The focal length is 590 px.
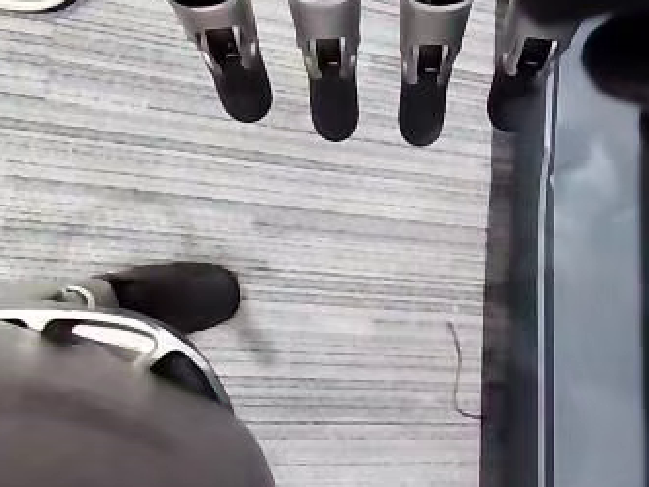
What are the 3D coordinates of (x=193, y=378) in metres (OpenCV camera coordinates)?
(-0.049, 0.052, 0.231)

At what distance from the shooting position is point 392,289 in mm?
619

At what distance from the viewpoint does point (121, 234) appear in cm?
58.7

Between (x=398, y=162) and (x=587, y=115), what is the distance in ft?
0.648

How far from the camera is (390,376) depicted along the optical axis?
60.3 centimetres

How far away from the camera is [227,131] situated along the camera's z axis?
61.5cm

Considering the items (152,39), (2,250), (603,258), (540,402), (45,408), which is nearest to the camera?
(45,408)

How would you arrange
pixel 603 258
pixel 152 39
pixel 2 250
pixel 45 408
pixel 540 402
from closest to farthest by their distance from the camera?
1. pixel 45 408
2. pixel 540 402
3. pixel 603 258
4. pixel 2 250
5. pixel 152 39

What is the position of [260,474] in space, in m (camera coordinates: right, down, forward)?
(-0.019, 0.071, 0.184)

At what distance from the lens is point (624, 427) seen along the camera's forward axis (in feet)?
1.624

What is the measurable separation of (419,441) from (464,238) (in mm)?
222

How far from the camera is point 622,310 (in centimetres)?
51.9

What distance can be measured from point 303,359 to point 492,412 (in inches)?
8.24

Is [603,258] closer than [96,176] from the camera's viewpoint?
Yes

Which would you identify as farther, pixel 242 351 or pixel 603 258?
pixel 242 351

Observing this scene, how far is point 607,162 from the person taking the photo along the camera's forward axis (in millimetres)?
545

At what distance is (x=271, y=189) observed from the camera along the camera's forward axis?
0.615 metres

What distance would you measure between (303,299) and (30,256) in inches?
9.70

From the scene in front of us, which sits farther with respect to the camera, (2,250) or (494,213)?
(494,213)

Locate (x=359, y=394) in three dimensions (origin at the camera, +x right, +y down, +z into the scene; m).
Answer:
(0.037, 0.153, 0.595)

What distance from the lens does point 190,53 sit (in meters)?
0.621

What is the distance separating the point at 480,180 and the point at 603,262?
177 millimetres

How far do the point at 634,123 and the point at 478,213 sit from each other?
7.14 inches
